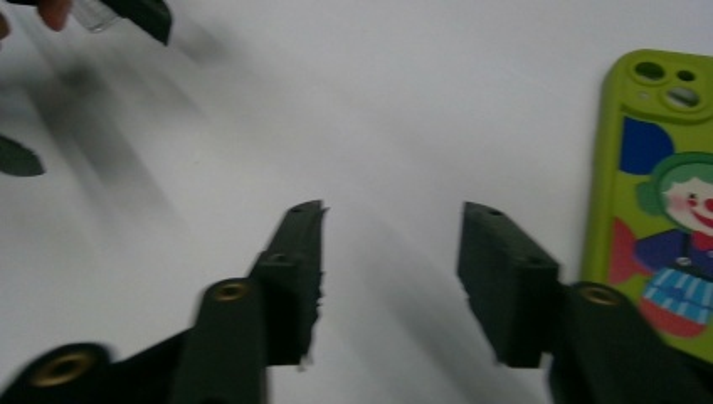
Depth reading at pixel (163, 201)? Tell me briefly. Answer: Roughly 0.186 m from the viewpoint.
distance from camera to pixel (611, 169)? Tell me briefly. Answer: It's 0.145 m away.
What distance separates pixel (631, 231) from the camera? Tell me briefly. Answer: 0.134 m.
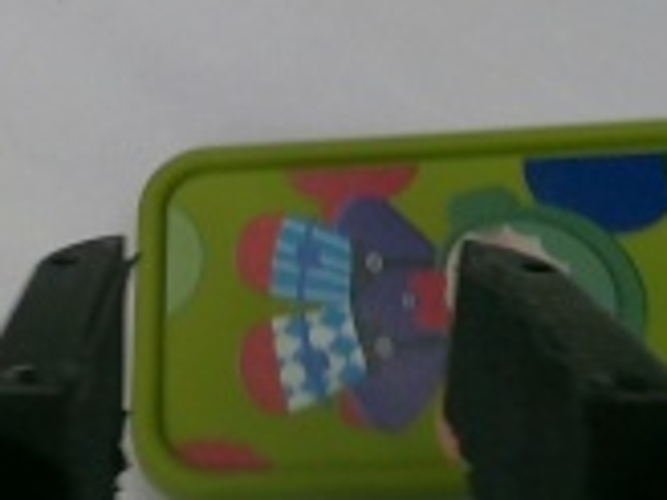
Depth reading at pixel (144, 14)? Tell me briefly. Answer: Roughly 0.222 m from the viewpoint.
distance from camera to pixel (579, 445)? Tell me briefly. Answer: It's 0.076 m away.
What distance separates pixel (99, 91) from the camera? Tell me briefly. Answer: 0.210 m.
